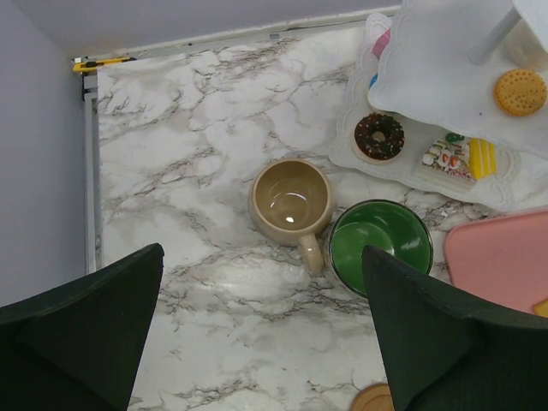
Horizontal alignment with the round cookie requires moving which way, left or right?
Right.
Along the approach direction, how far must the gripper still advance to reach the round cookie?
~22.1 centimetres.
